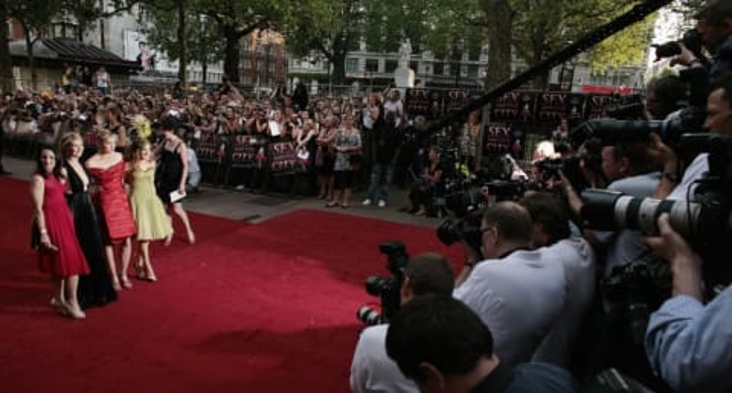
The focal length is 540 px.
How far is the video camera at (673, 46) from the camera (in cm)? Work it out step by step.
Edge pixels: (653, 45), (702, 44)
Physical span ≈ 28.3 cm
Span in pixels = sqrt((702 - 653)^2 + (45 - 44)^2) = 49 px
Depth = focal length * physical span / span in pixels = 540 * 28.3 / 49 = 311.9 cm
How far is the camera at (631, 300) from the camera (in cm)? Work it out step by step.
Edge pixels: (638, 258), (638, 345)
Physical span ≈ 30.3 cm
Span in pixels = 345 - 258 = 87 px
Depth = focal length * physical span / span in pixels = 540 * 30.3 / 87 = 188.1 cm
